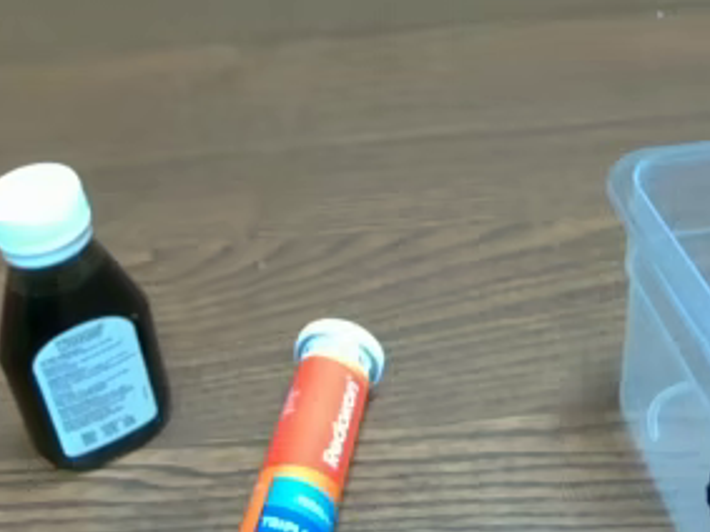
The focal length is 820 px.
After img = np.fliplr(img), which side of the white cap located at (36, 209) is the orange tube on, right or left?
left
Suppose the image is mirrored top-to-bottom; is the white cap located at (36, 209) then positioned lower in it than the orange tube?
yes
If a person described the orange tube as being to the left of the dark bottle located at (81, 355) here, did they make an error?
yes
